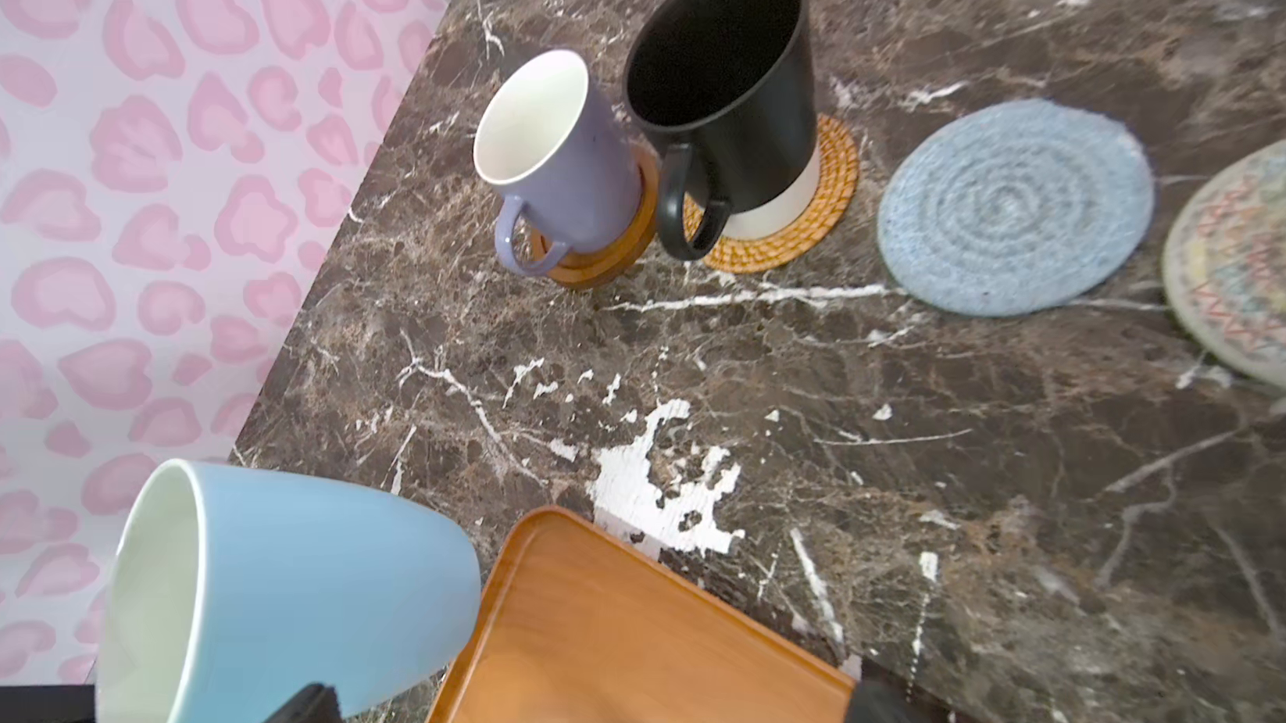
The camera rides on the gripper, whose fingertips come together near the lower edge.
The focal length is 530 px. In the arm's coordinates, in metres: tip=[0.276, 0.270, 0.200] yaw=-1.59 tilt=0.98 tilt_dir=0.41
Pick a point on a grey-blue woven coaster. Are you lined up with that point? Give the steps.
Grey-blue woven coaster: at (1017, 204)
Spot straight below the gripper: (795, 666)
Offset right in the picture ≈ 0.129 m
Offset up in the picture ≈ 0.190 m
Picture right, in the arm's axes = (cos(yaw), sin(yaw)) = (cos(-1.59), sin(-1.59)) = (-0.019, -1.000)
Picture up, in the arm's axes = (-sin(yaw), cos(yaw)) = (1.000, -0.019)
Move = offset right * picture right + offset up * picture up = 0.129 * (-0.019, -1.000) + 0.190 * (1.000, -0.019) = (0.188, -0.133) m
New position = tip + move = (0.276, 0.270) + (0.188, -0.133) = (0.464, 0.137) m
Length of the move = sqrt(0.188^2 + (-0.133)^2) = 0.230 m
Lined up (within 0.02 m)? 0.230 >= 0.02, so no
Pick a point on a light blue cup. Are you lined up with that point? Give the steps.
Light blue cup: at (283, 581)
Spot straight below the gripper: (795, 666)
Offset right in the picture ≈ -0.097 m
Offset up in the picture ≈ 0.025 m
Picture right, in the arm's axes = (cos(yaw), sin(yaw)) = (cos(-1.59), sin(-1.59)) = (-0.019, -1.000)
Picture up, in the arm's axes = (-sin(yaw), cos(yaw)) = (1.000, -0.019)
Move = offset right * picture right + offset up * picture up = -0.097 * (-0.019, -1.000) + 0.025 * (1.000, -0.019) = (0.027, 0.097) m
New position = tip + move = (0.276, 0.270) + (0.027, 0.097) = (0.303, 0.367) m
Length of the move = sqrt(0.027^2 + 0.097^2) = 0.101 m
Lined up (within 0.02 m)? 0.101 >= 0.02, so no
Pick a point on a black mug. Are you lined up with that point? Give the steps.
Black mug: at (720, 57)
Spot straight below the gripper: (795, 666)
Offset right in the picture ≈ 0.017 m, ignoring height (the point only appears left of the landing spot because of the viewpoint)
Offset up in the picture ≈ 0.286 m
Picture right, in the arm's axes = (cos(yaw), sin(yaw)) = (cos(-1.59), sin(-1.59)) = (-0.019, -1.000)
Picture up, in the arm's axes = (-sin(yaw), cos(yaw)) = (1.000, -0.019)
Move = offset right * picture right + offset up * picture up = 0.017 * (-0.019, -1.000) + 0.286 * (1.000, -0.019) = (0.286, -0.022) m
New position = tip + move = (0.276, 0.270) + (0.286, -0.022) = (0.562, 0.248) m
Length of the move = sqrt(0.286^2 + (-0.022)^2) = 0.287 m
Lined up (within 0.02 m)? 0.287 >= 0.02, so no
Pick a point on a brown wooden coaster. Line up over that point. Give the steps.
Brown wooden coaster: at (736, 256)
Spot straight below the gripper: (795, 666)
Offset right in the picture ≈ -0.002 m
Offset up in the picture ≈ 0.214 m
Picture right, in the arm's axes = (cos(yaw), sin(yaw)) = (cos(-1.59), sin(-1.59)) = (-0.019, -1.000)
Picture up, in the arm's axes = (-sin(yaw), cos(yaw)) = (1.000, -0.019)
Move = offset right * picture right + offset up * picture up = -0.002 * (-0.019, -1.000) + 0.214 * (1.000, -0.019) = (0.214, -0.002) m
New position = tip + move = (0.276, 0.270) + (0.214, -0.002) = (0.490, 0.268) m
Length of the move = sqrt(0.214^2 + (-0.002)^2) = 0.214 m
Lined up before the move (within 0.02 m)? 0.214 >= 0.02, so no
